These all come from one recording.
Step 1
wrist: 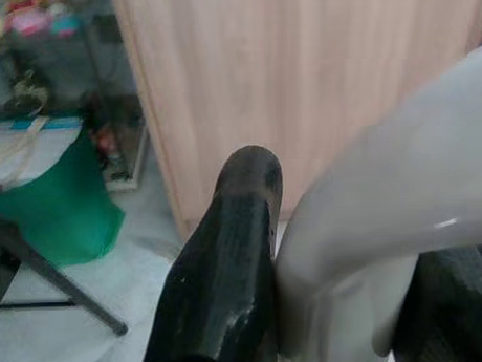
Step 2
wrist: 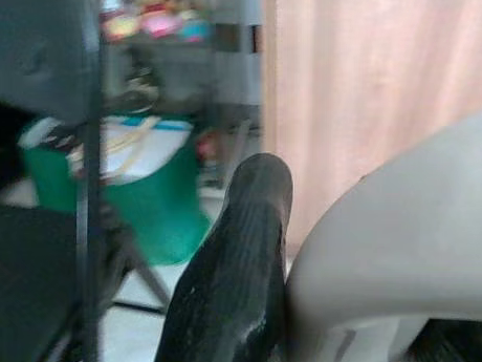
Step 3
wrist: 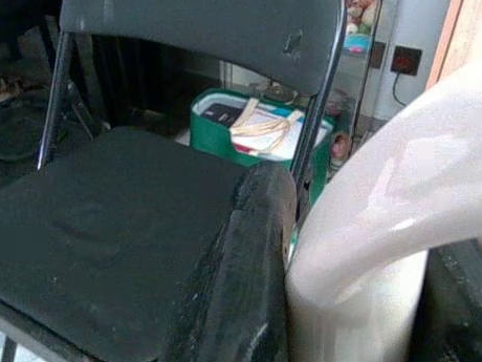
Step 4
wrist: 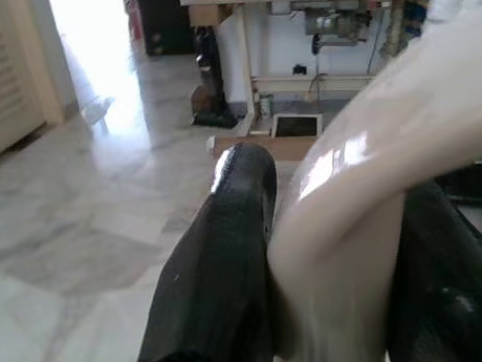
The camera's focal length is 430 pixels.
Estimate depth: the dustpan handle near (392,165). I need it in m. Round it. About 0.06 m.
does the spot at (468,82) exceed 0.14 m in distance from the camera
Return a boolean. False
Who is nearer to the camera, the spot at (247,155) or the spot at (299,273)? The spot at (299,273).
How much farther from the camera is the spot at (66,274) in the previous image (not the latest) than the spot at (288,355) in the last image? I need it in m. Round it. 0.44 m.
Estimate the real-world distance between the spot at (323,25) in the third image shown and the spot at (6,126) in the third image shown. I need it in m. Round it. About 0.82 m.
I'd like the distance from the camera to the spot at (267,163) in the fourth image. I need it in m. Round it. About 0.09 m.
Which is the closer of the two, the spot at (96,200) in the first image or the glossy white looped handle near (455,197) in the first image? The glossy white looped handle near (455,197) in the first image.
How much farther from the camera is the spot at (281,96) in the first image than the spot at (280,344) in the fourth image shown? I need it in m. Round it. 0.64 m.
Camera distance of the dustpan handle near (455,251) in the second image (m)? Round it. About 0.06 m.
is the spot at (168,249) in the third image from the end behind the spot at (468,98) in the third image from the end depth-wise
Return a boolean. True
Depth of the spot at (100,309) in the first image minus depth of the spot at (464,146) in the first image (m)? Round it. About 0.70 m.
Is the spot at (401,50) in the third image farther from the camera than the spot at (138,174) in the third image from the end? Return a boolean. True
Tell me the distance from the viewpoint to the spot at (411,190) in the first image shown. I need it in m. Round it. About 0.07 m.
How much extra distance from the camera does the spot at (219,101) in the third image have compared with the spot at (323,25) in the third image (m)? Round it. About 0.62 m.
